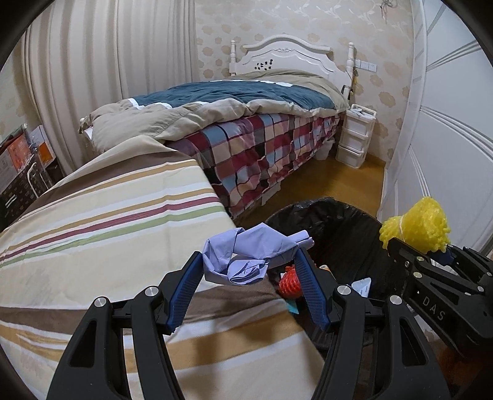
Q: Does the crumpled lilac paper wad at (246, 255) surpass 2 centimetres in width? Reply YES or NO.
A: YES
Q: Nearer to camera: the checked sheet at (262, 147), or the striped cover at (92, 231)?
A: striped cover
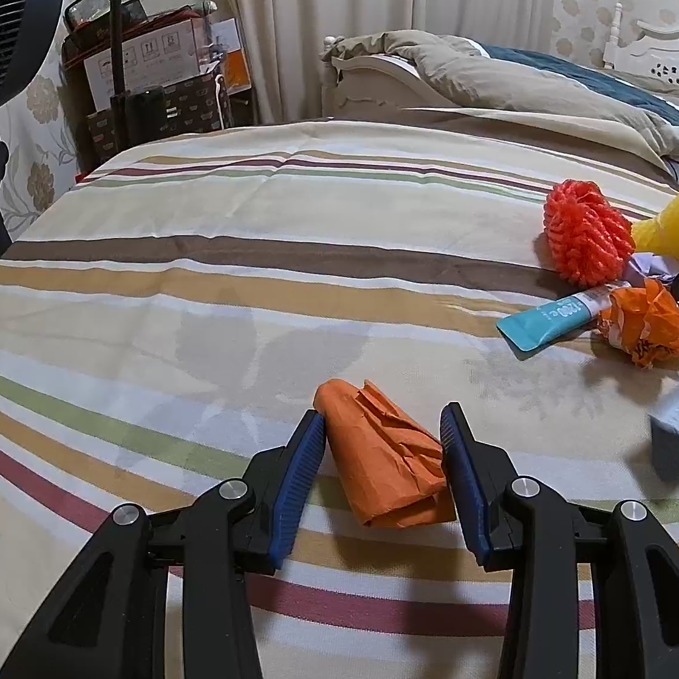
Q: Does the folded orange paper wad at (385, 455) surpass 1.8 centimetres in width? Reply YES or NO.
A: YES
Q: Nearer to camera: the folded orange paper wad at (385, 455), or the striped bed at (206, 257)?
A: folded orange paper wad
